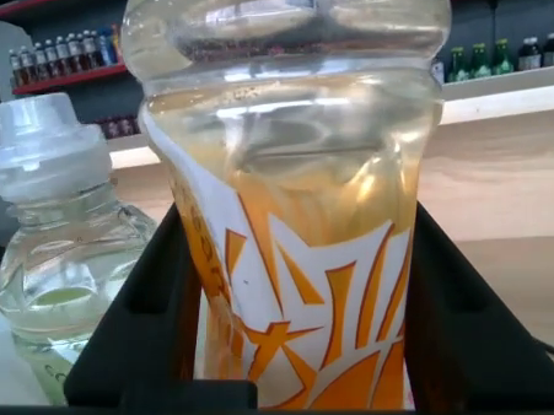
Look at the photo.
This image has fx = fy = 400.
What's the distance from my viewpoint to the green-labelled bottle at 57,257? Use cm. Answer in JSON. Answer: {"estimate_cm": 13.3}
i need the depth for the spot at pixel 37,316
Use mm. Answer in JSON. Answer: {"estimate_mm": 133}
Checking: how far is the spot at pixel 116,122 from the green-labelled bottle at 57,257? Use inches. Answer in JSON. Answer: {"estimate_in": 75.6}
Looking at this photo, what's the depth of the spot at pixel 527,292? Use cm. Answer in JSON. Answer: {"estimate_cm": 36.5}
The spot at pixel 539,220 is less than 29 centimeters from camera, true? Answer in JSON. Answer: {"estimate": false}
